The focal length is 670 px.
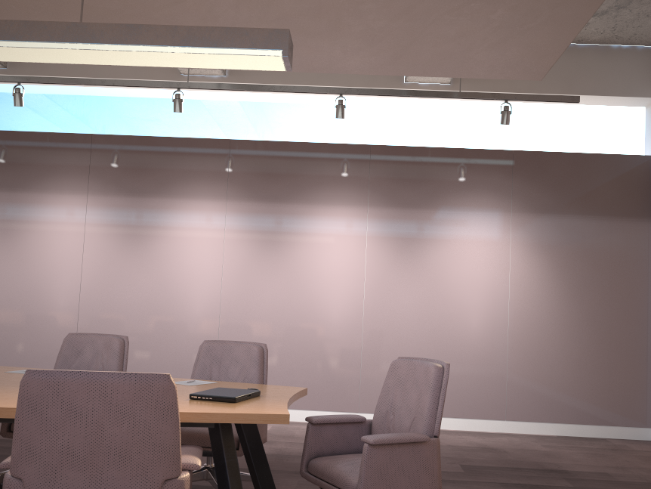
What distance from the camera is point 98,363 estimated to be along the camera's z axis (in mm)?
4521

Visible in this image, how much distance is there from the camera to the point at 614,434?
696cm

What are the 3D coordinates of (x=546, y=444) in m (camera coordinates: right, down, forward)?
(2.16, 1.95, 6.46)

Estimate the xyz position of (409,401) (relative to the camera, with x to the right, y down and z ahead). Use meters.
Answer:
(0.44, 0.81, 3.44)

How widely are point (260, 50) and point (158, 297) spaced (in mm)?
4570

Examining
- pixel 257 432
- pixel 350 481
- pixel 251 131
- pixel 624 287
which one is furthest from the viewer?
pixel 251 131

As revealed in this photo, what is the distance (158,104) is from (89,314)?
2.53m

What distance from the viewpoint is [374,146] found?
24.3 ft

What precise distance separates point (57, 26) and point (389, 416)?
259cm

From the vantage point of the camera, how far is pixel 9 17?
4.69 m

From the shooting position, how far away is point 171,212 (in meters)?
7.42

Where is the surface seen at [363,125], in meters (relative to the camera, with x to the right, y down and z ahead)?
(0.44, -1.37, 7.76)

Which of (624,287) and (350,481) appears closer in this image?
(350,481)

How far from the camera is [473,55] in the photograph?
194 inches

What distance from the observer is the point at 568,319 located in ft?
23.3

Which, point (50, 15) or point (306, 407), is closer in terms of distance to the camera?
point (50, 15)

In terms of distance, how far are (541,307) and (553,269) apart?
43cm

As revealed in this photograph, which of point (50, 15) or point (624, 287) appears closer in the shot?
point (50, 15)

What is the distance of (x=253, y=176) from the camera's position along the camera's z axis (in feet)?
24.3

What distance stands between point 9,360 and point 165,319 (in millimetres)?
1771

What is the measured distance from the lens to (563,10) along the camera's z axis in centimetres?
414

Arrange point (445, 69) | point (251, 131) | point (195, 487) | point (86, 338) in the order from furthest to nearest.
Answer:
point (251, 131)
point (445, 69)
point (86, 338)
point (195, 487)

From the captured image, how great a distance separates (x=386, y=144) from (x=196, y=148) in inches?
84.4
